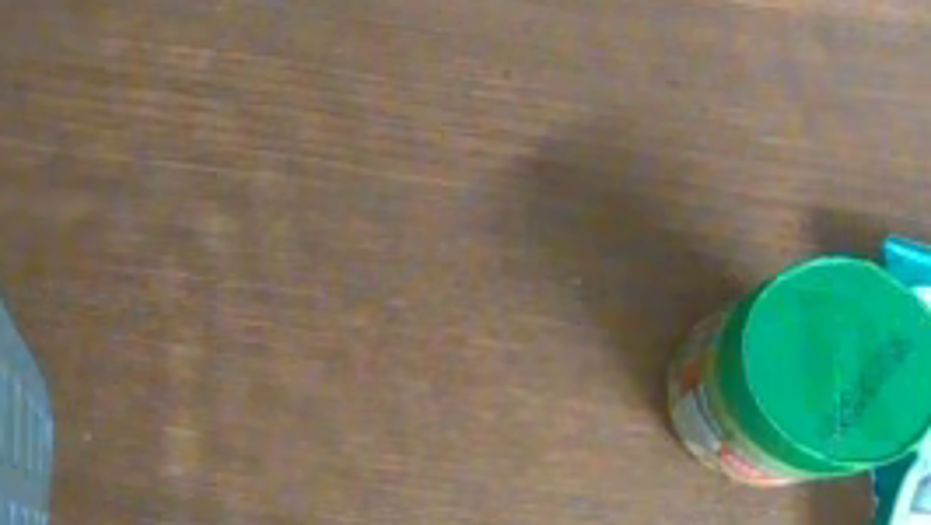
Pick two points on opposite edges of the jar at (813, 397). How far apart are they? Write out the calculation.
Real size ~ 6.3 cm
Edges: (773, 277), (839, 473)
Size in pixels = sqrt((839 - 773)**2 + (473 - 277)**2) = 207 px
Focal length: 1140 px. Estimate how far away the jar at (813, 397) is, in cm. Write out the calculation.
Distance from the camera = focal length * real size / size in pixels = 1140 * 6.3 / 207 = 34.7 cm
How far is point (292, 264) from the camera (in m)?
0.448
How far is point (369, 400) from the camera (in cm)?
43.2
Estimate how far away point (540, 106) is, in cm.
46.9
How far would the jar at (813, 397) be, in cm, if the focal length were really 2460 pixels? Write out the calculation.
Distance from the camera = focal length * real size / size in pixels = 2460 * 6.3 / 207 = 74.9 cm
